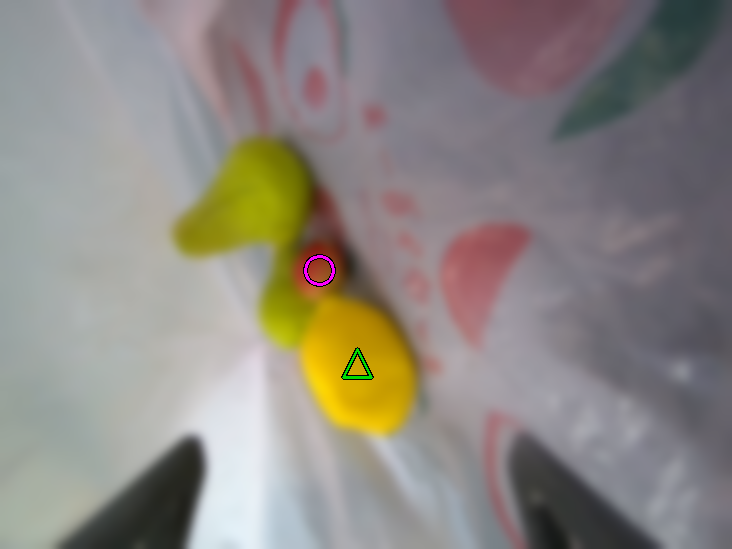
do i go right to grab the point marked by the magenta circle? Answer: no
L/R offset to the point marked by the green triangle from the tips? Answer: Relative to the jaws, the side-to-side position of the point marked by the green triangle is 0.2 inches to the right.
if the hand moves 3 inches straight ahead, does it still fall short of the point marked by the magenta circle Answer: yes
